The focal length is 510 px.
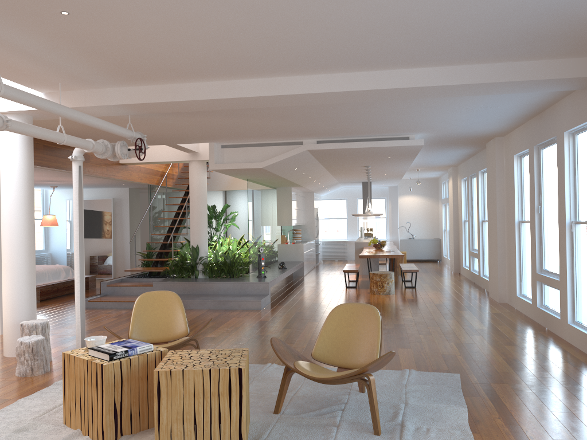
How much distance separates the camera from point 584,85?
4.78m

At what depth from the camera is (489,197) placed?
8790 mm

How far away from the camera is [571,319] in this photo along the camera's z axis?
5638 mm

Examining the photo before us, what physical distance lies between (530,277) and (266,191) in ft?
20.7

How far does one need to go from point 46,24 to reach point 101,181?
810 cm

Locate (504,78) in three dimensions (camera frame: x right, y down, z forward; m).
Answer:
(1.90, -1.28, 4.59)

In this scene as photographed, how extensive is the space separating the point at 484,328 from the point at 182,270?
5.54 m

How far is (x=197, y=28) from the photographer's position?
11.9ft

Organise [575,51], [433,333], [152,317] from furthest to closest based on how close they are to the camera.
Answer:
[433,333]
[152,317]
[575,51]

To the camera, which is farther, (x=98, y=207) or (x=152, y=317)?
(x=98, y=207)

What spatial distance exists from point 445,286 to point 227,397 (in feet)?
26.6

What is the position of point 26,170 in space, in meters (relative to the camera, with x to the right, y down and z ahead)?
(-2.91, -0.54, 5.54)

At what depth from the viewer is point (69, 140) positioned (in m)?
5.02

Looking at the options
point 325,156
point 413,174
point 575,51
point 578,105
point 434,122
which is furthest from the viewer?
point 413,174

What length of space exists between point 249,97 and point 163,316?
229 centimetres

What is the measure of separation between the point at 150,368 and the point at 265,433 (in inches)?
35.3

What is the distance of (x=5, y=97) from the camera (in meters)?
3.81

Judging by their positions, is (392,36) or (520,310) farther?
(520,310)

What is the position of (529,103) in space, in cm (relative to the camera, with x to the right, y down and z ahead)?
(274, -134, 588)

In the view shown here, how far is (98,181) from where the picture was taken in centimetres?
1119

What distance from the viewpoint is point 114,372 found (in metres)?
3.26

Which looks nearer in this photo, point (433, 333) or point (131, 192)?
point (433, 333)

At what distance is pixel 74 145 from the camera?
16.9 feet
